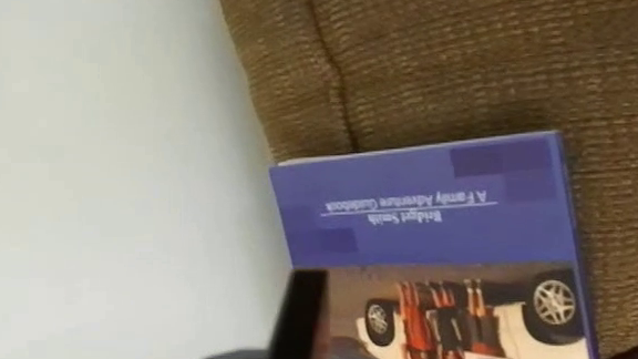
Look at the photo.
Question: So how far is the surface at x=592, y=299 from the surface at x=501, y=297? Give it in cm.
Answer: 3.9 centimetres

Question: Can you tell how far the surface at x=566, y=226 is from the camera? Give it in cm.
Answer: 32.4 centimetres

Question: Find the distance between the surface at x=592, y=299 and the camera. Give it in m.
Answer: 0.337 metres

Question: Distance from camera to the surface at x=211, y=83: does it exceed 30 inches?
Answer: No

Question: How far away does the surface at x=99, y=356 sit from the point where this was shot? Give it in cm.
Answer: 45.8 centimetres

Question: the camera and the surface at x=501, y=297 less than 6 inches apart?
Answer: No

